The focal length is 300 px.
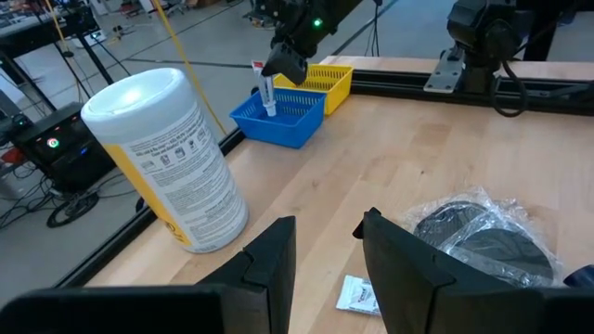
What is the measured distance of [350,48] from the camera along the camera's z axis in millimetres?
3157

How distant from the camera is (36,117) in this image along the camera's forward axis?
2.306 metres

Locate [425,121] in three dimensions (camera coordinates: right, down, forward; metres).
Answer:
(0.219, -0.085, 0.520)

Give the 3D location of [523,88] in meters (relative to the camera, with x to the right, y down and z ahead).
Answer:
(0.354, -0.129, 0.469)

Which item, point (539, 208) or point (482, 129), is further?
point (482, 129)

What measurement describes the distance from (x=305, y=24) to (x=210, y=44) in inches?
182.78

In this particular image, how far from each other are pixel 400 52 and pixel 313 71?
2.380m

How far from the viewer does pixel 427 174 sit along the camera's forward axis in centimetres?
42.4

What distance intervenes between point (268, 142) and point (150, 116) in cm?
30.3

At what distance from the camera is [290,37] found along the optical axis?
415 millimetres

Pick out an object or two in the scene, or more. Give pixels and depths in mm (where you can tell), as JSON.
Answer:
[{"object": "tall white canister", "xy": [167, 158], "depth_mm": 302}, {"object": "blue bin", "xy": [283, 116]}, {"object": "white tube", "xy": [267, 93], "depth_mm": 523}]

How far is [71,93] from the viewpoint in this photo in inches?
126.39

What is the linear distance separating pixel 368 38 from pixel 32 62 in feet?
11.696

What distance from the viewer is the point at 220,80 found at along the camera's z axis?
3303mm

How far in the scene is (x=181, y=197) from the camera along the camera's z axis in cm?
33.5

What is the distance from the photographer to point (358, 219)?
392 mm

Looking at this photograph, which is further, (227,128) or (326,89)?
(227,128)

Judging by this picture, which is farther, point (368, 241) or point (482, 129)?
point (482, 129)
